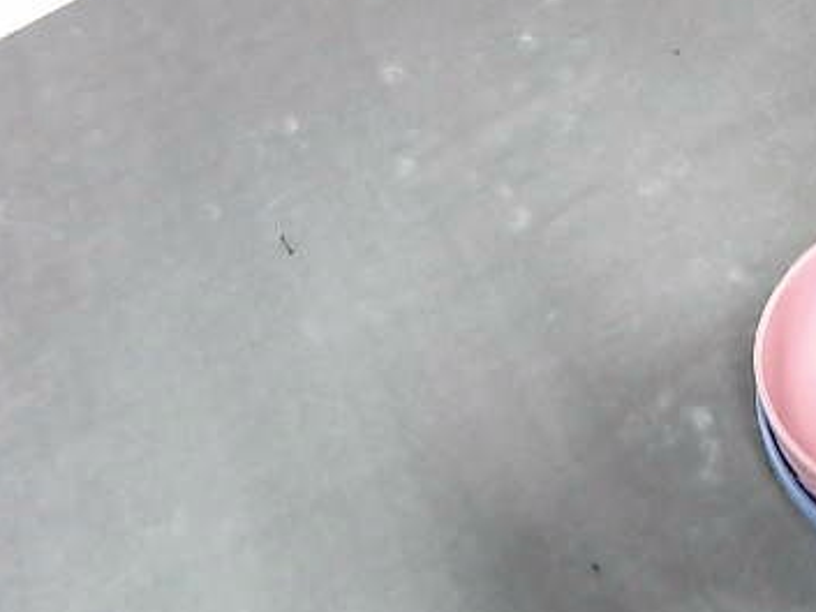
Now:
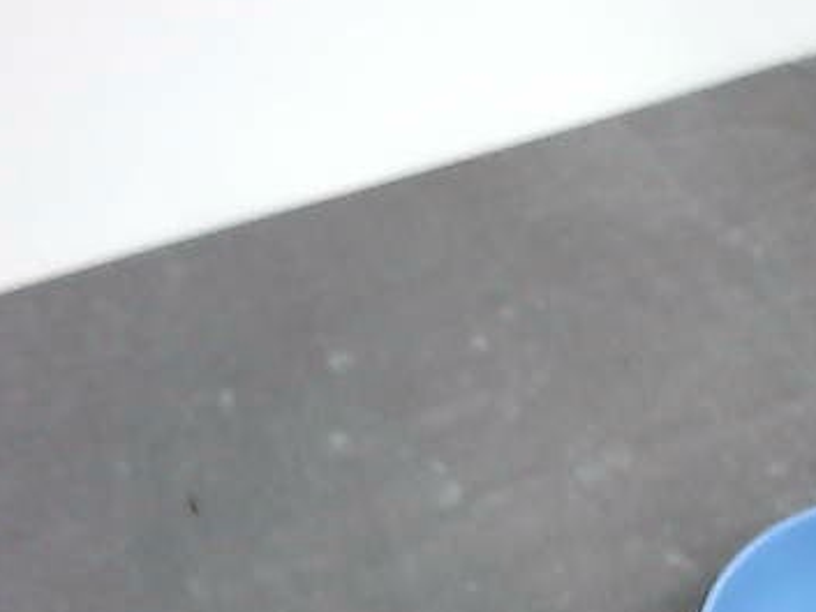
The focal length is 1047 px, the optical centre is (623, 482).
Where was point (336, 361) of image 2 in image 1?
[389, 73]
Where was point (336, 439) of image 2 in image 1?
[404, 165]
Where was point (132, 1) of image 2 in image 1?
out of view
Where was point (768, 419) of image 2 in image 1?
out of view
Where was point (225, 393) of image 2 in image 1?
[289, 120]
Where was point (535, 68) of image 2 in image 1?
out of view
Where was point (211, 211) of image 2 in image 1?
out of view
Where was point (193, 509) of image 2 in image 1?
[287, 249]
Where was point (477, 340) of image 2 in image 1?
[525, 37]
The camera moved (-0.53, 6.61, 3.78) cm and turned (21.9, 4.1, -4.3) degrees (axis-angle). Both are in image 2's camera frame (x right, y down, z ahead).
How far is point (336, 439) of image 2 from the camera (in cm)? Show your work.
Match in image 1: (404, 165)
Lens distortion: small
With the camera's turn undone = (404, 165) rotated by (-21.9, -4.1, 4.3) degrees = (344, 555)
Disparity in y = 555 − 439 = 116 px
Pixels from centre = 555 − 482 = 73 px
Depth = (focal length × move down − pixels from centre × move ahead) / disparity = (1047 × 6.61 − 73 × 3.78) / 116 = (6920.67 − 275.94) / 116 = 6644.73 / 116 = 57.3 cm
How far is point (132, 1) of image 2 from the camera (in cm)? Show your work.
Match in image 1: out of view, so can't triangulate
Estimated depth ≈ 63.3 cm
